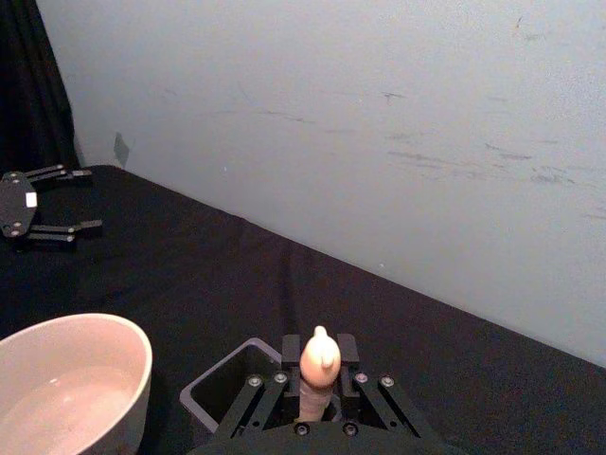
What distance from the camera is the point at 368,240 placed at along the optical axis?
47.2 cm

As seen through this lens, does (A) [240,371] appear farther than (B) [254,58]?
No

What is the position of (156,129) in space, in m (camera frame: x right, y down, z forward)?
(-0.263, -0.179, 0.677)

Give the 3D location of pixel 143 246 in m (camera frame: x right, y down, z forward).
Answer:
(-0.225, 0.027, 0.531)

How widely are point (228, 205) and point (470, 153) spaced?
0.39 meters

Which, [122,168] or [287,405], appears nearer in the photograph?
[287,405]

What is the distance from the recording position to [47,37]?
2.617 ft

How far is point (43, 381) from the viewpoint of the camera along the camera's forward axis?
29.4cm

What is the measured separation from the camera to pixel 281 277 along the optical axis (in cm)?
46.7

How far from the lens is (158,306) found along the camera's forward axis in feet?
1.37

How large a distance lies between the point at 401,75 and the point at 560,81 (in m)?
0.14

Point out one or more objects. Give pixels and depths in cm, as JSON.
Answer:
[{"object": "beige bear-topped stirring spoon", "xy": [318, 373], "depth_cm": 14.1}]

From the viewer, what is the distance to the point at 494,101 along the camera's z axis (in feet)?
1.08

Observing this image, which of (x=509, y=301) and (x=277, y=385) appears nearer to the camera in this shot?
(x=277, y=385)

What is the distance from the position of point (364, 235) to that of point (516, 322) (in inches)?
7.55

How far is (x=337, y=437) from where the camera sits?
0.10 metres

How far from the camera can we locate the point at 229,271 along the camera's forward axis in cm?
47.7

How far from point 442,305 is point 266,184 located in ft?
0.95
